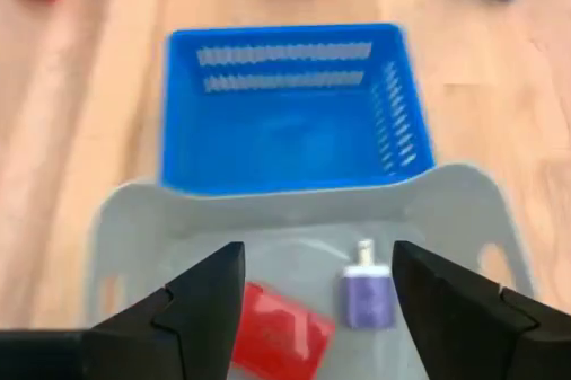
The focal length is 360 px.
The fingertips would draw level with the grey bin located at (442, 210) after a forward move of 9 cm.
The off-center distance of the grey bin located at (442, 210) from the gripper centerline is 8 cm to the right.
